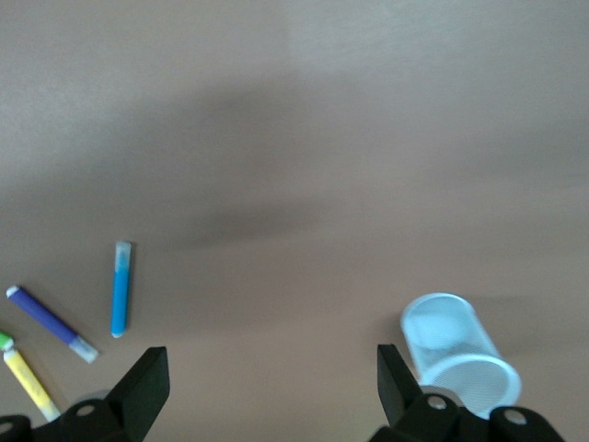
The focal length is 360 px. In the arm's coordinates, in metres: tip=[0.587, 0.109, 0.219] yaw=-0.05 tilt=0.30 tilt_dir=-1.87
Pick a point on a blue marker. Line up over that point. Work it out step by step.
Blue marker: pixel (123, 248)
Going straight down, the gripper lands at: (300, 195)
Gap right in the picture ≈ -0.198 m
Gap up in the picture ≈ -0.064 m
Picture right, in the arm's axes = (cos(yaw), sin(yaw)) = (cos(-0.05), sin(-0.05)) = (0.999, -0.050)
Picture up, in the arm's axes = (-sin(yaw), cos(yaw)) = (0.050, 0.999)
Move = gap right × picture right + gap up × picture up = -0.198 × (0.999, -0.050) + (-0.064) × (0.050, 0.999) = (-0.201, -0.054) m
New position = tip + move = (0.587, 0.109) + (-0.201, -0.054) = (0.386, 0.055) m
Length of the move = √((-0.201)² + (-0.054)²) = 0.208 m
Lined up before moving (within 0.02 m)? 0.208 ≥ 0.02, so no
